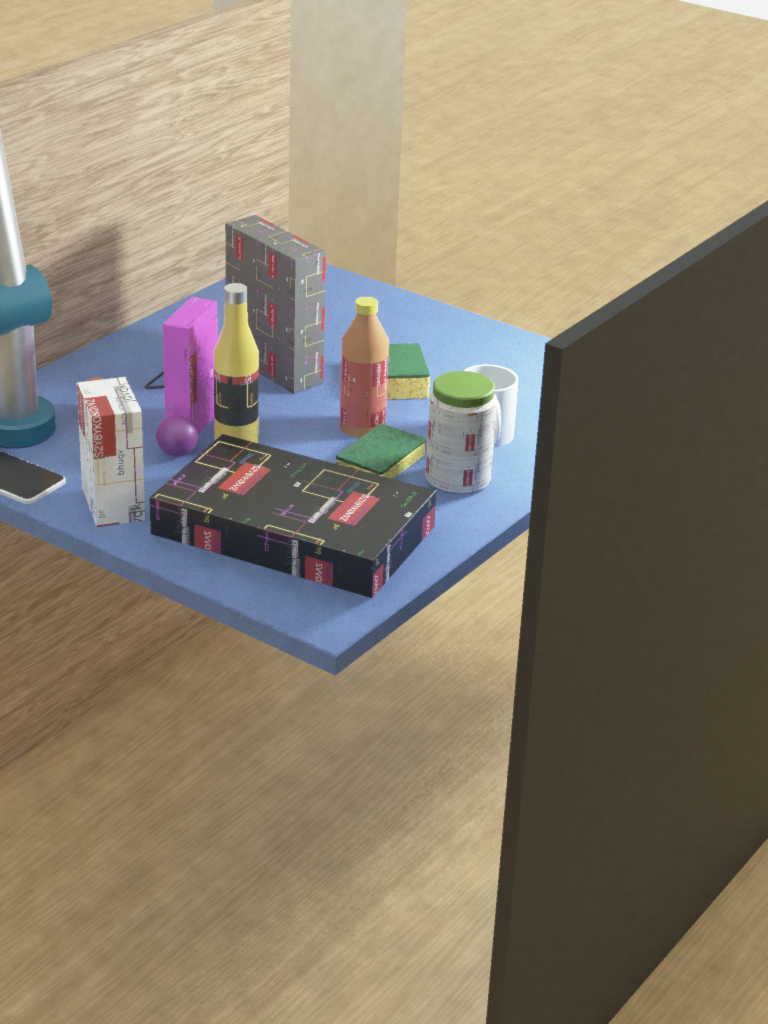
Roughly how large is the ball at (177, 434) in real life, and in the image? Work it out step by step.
Actual span ≈ 5.6 cm
Edge pixels: (177, 414), (177, 456)
Span in pixels = 456 - 414 = 42 px
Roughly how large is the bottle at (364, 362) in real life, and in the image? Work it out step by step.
Actual span ≈ 19.8 cm
Edge pixels: (362, 436), (366, 297)
Span in pixels = √((366 - 362)² + (436 - 297)²) = 139 px
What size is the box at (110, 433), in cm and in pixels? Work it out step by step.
Actual span ≈ 18.4 cm
Edge pixels: (108, 379), (115, 524)
Span in pixels = √((115 - 108)² + (524 - 379)²) = 145 px
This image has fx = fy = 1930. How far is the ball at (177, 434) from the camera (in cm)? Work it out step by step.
Distance = focal length · actual span / span in pixels = 1930 · 5.6 / 42 = 257.3 cm
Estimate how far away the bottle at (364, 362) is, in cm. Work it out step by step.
Distance = focal length · actual span / span in pixels = 1930 · 19.8 / 139 = 274.9 cm
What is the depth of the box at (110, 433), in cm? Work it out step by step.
Distance = focal length · actual span / span in pixels = 1930 · 18.4 / 145 = 244.9 cm
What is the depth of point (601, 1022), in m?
2.62
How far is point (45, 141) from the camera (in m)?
2.68
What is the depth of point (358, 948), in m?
2.76
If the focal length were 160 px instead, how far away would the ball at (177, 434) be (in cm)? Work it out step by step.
Distance = focal length · actual span / span in pixels = 160 · 5.6 / 42 = 21.3 cm
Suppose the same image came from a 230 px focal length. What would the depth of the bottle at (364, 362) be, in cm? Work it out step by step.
Distance = focal length · actual span / span in pixels = 230 · 19.8 / 139 = 32.8 cm
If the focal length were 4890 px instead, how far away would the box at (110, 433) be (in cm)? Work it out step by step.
Distance = focal length · actual span / span in pixels = 4890 · 18.4 / 145 = 620.5 cm
